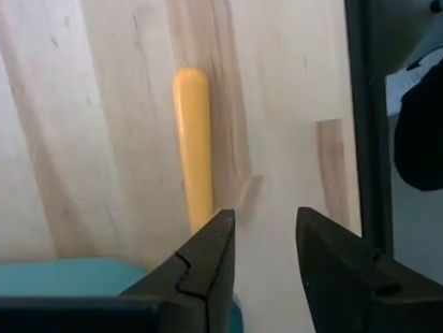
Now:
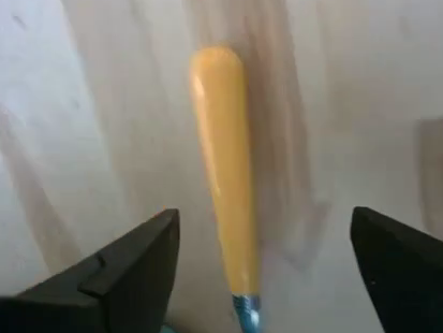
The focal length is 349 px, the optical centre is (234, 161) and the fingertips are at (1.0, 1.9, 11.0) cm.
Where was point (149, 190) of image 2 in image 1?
[136, 164]
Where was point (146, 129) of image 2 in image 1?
[138, 121]
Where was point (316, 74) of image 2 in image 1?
[254, 89]
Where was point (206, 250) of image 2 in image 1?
[174, 210]
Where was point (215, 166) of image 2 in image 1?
[187, 153]
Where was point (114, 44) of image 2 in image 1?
[121, 62]
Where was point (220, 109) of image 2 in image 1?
[192, 108]
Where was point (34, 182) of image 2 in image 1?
[48, 158]
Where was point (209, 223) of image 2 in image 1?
[178, 189]
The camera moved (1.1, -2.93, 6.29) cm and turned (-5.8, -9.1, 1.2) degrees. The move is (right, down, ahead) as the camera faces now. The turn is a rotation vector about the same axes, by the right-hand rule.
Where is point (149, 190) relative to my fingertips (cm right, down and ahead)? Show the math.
Match in image 1: (136, 164)
Lens distortion: small
With the camera's turn undone = (136, 164) rotated by (5.8, 9.1, -1.2) degrees = (193, 130)
Disparity in y = 130 − 190 = -60 px
Pixels from centre = 130 − 161 = -31 px
Depth = (focal length × move down − pixels from centre × move ahead) / disparity = (349 × (-2.93) − (-31) × 6.29) / (-60) = (-1022.57 − (-194.99)) / (-60) = -827.58 / (-60) = 13.8 cm
Right of the camera = (x − centre x) × depth / focal length = (149 − 234) × 13.8 / 349 = -3.4 cm
Down from the camera = (y − centre y) × depth / focal length = (190 − 161) × 13.8 / 349 = 1.1 cm
Offset = (right, down, depth) − fingertips = (-3.4, 1.1, 13.8) − (1.0, 1.9, 11.0) = (-4.4, -0.8, 2.8) cm
Between the fingers? no
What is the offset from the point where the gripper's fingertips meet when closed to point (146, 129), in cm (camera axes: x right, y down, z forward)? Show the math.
Match in image 1: (138, 121)
Lens distortion: small
With the camera's turn undone = (138, 121) rotated by (5.8, 9.1, -1.2) degrees = (193, 88)
Disparity in x = 193 − 146 = 47 px
Pixels from centre = 193 − 234 = -41 px
Depth = (focal length × move right − pixels from centre × move ahead) / disparity = (349 × 1.1 − (-41) × 6.29) / 47 = (383.9 − (-257.89)) / 47 = 641.79 / 47 = 13.7 cm
Right of the camera = (x − centre x) × depth / focal length = (146 − 234) × 13.7 / 349 = -3.5 cm
Down from the camera = (y − centre y) × depth / focal length = (129 − 161) × 13.7 / 349 = -1.3 cm
Offset = (right, down, depth) − fingertips = (-3.5, -1.3, 13.7) − (1.0, 1.9, 11.0) = (-4.5, -3.2, 2.7) cm
Between the fingers? no
